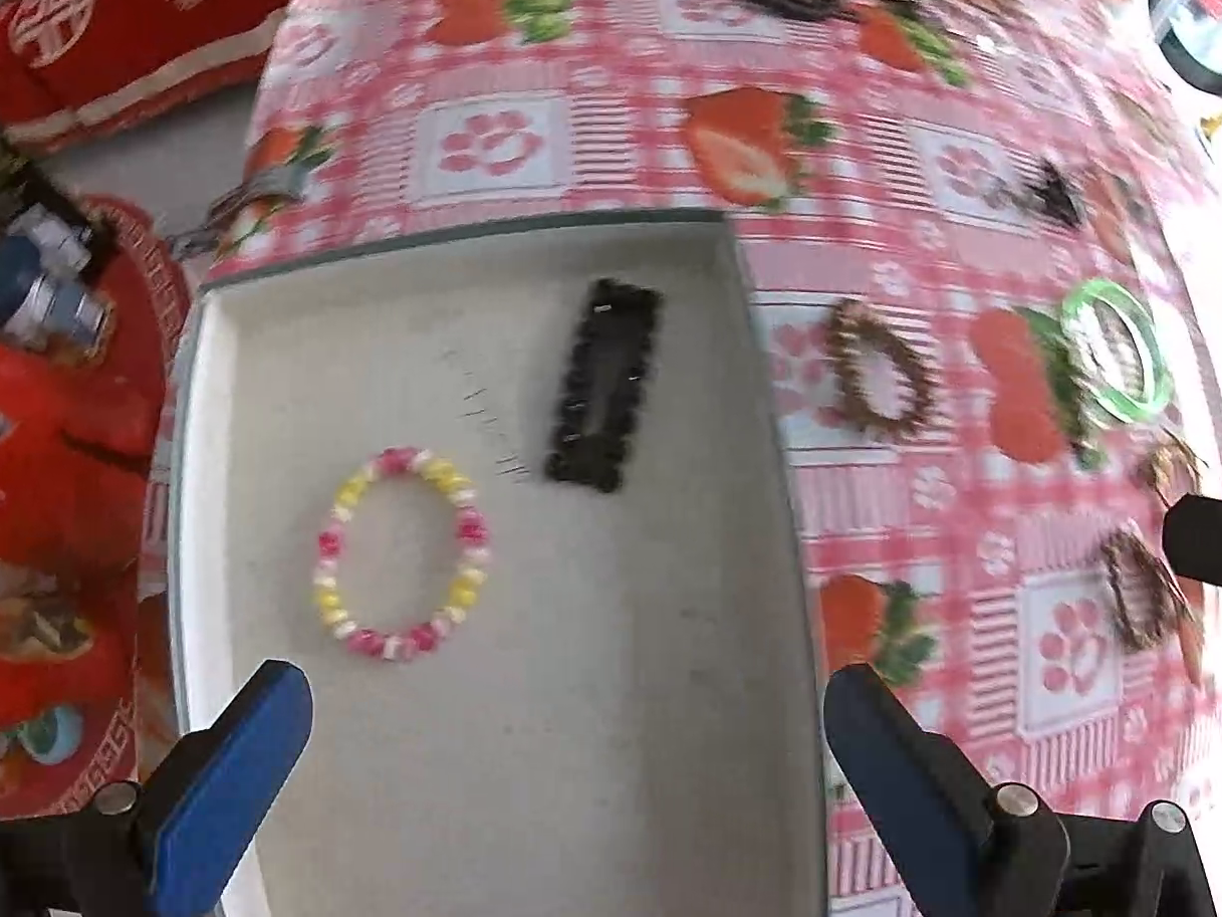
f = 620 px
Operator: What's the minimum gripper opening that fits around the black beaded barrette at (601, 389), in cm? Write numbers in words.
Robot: three centimetres
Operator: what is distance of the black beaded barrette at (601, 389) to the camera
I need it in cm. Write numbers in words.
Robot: twenty-two centimetres
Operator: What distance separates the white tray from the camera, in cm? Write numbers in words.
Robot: nineteen centimetres
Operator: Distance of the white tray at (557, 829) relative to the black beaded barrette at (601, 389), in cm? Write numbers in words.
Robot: sixteen centimetres
